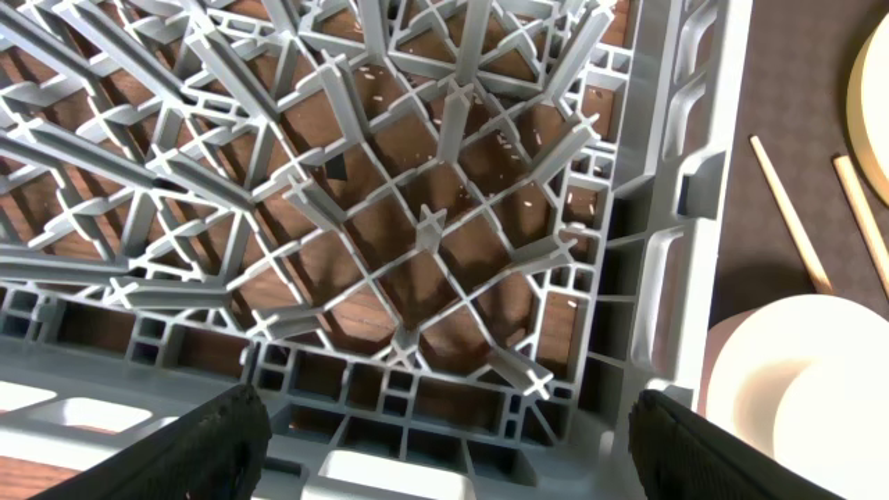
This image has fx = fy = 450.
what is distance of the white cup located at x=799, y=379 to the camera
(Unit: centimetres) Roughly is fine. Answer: 19 cm
